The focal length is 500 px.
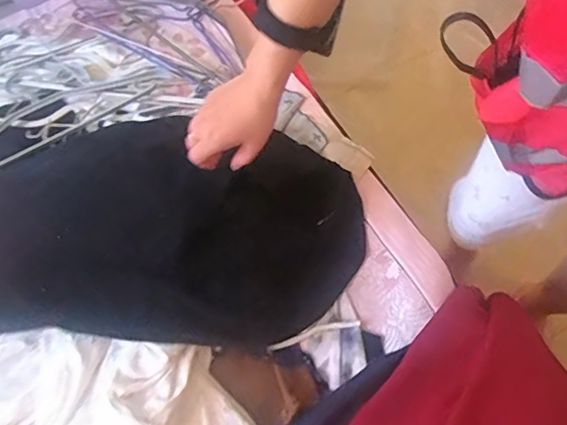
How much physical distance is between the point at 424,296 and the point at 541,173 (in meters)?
0.234

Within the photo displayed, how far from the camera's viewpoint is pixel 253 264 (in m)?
0.676

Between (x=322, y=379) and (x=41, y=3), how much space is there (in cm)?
86.5

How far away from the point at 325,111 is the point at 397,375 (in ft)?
1.363

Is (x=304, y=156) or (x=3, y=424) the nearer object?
(x=3, y=424)

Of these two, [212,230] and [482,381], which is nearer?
[482,381]

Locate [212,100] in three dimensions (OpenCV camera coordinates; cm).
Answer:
(-7.4, -12.2, 52.9)

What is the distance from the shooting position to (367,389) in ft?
1.931

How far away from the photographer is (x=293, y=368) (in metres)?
0.631

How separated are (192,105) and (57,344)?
16.36 inches

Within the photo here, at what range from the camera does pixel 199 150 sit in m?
0.546

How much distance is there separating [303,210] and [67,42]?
564 millimetres

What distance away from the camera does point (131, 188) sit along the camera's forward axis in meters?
0.674

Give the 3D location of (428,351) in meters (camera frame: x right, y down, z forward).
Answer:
(0.167, 0.153, 0.593)

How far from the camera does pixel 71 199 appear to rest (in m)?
0.674

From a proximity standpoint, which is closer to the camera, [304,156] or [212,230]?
[212,230]

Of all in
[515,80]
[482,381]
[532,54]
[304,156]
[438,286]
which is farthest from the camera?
[304,156]

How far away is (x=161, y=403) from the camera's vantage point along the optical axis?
1.888 ft

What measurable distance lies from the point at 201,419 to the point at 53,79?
0.610 meters

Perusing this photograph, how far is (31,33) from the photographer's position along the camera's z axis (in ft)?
3.085

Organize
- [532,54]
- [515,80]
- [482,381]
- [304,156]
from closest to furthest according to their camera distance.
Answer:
[532,54] → [515,80] → [482,381] → [304,156]

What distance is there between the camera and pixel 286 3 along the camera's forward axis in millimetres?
433

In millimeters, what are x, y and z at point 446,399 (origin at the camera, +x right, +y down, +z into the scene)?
(177, 195, 566)
